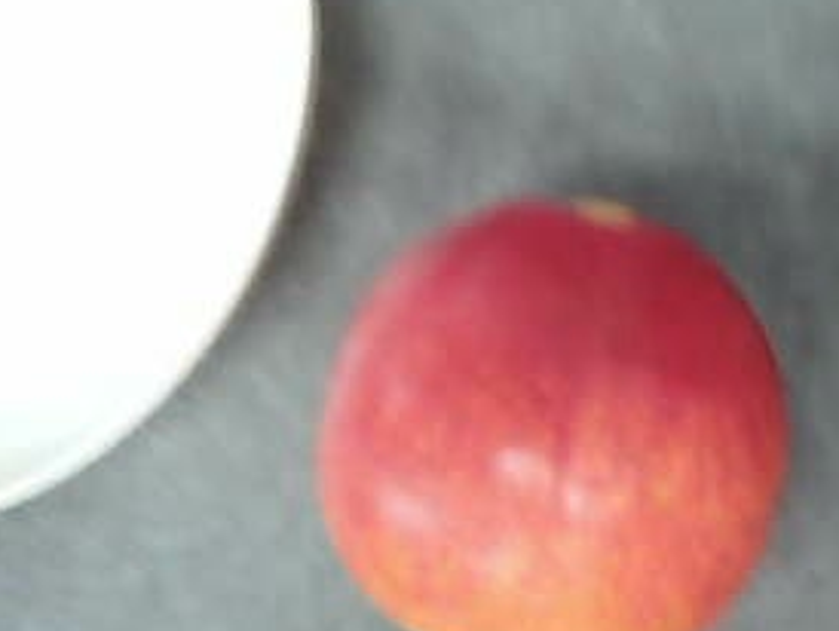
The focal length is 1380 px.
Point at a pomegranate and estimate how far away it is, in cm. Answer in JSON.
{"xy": [555, 433], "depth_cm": 19.9}
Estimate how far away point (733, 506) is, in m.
0.206
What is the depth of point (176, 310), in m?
0.305
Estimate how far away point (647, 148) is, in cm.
28.4
